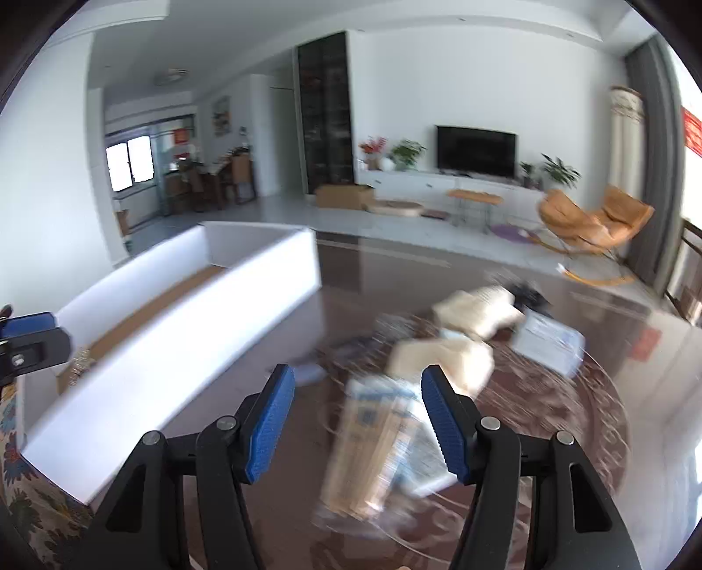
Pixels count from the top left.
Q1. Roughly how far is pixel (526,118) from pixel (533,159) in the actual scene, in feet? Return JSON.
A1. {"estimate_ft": 1.5}

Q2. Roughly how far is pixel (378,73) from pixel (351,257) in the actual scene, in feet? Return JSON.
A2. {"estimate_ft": 10.2}

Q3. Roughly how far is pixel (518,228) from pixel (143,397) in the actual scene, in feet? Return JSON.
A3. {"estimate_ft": 8.8}

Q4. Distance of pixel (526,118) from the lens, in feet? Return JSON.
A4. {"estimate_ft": 6.0}

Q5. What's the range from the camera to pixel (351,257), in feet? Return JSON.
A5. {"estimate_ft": 1.7}

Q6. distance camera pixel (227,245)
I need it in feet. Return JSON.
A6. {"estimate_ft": 1.6}

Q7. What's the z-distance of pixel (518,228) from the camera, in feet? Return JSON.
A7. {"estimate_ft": 6.9}

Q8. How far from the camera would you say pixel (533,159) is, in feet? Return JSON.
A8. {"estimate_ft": 6.6}

